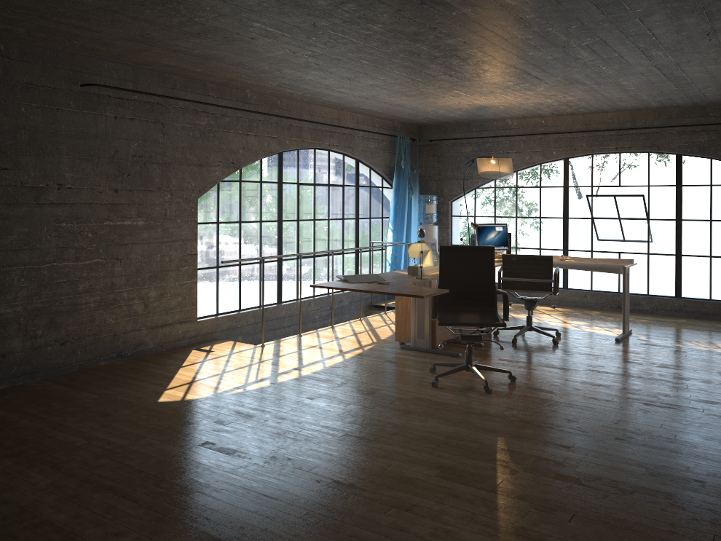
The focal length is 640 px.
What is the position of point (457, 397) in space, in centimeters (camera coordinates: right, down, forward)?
(68, 87, 459)

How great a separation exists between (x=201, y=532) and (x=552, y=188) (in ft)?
72.8

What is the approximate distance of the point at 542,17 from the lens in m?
3.88

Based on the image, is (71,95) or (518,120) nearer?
(71,95)

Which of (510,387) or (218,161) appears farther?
(218,161)

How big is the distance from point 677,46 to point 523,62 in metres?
1.14

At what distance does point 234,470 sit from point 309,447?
47cm

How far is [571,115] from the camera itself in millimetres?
8294

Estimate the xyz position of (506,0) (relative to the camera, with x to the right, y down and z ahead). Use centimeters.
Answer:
(84, -154, 355)

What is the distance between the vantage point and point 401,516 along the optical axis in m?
2.89

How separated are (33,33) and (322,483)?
3558 millimetres

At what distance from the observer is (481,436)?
384 centimetres

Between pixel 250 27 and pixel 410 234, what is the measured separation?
5306mm

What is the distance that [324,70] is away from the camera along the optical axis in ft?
18.2

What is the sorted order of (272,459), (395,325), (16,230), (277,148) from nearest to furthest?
(272,459) < (16,230) < (395,325) < (277,148)

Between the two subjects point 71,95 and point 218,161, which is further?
point 218,161

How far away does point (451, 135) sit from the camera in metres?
9.28

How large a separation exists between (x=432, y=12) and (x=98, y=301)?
3.51 meters

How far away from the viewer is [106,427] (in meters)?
3.94

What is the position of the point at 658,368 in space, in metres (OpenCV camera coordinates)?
(2.46, 0.80, 5.42)

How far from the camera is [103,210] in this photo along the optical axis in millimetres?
5269

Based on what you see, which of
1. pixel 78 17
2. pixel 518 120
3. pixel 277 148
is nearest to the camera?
pixel 78 17

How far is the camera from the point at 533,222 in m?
31.9
